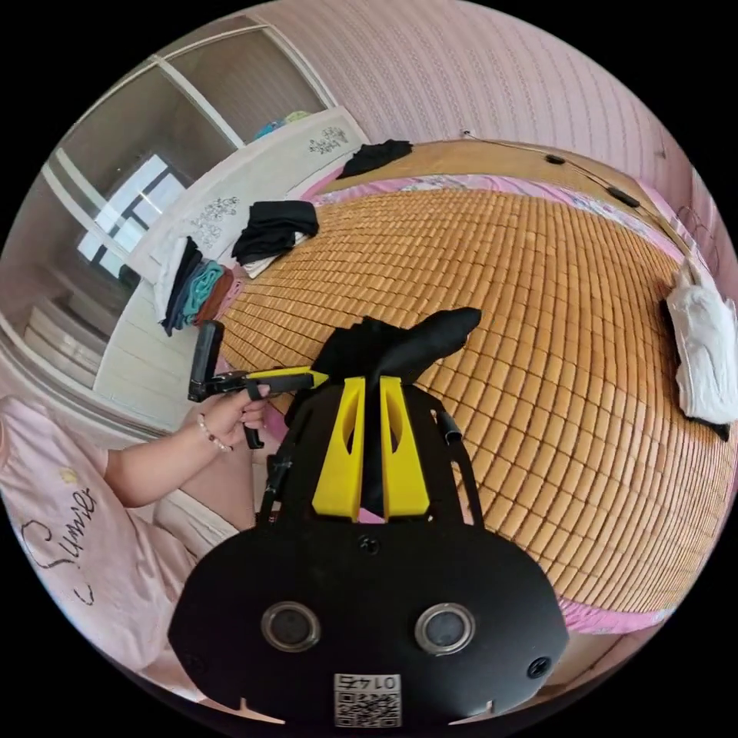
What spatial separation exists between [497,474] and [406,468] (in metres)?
0.207

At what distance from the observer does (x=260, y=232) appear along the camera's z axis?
568 mm

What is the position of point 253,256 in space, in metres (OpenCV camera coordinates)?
(-0.399, -0.409, 0.599)

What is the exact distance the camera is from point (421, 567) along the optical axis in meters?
0.038

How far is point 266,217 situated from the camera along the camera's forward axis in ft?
1.778

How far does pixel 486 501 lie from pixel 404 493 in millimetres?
215

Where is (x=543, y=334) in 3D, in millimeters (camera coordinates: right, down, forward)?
(237, -59, 238)

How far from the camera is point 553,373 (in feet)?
0.689

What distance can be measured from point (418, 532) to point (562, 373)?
0.894 feet

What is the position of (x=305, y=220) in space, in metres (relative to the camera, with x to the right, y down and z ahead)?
(-0.222, -0.529, 0.595)

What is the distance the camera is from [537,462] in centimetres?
18.6

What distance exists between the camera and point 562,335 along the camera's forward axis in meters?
0.217

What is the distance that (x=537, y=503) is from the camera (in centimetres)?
16.5

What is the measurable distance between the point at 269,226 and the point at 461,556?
83.9 centimetres

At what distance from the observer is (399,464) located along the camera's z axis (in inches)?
2.80

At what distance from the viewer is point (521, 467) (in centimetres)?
19.5
